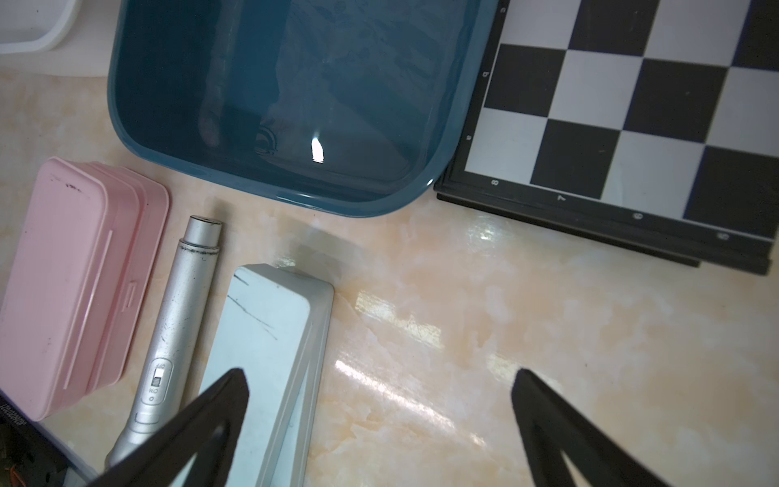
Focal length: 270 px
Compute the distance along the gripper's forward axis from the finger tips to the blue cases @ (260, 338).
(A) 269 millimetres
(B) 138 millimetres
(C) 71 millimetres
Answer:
(C)
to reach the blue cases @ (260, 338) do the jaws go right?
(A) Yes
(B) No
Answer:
(B)
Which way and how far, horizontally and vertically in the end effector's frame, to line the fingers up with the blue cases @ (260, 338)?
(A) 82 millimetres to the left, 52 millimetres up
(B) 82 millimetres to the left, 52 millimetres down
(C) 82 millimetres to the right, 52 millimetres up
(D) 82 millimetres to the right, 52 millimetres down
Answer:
(B)
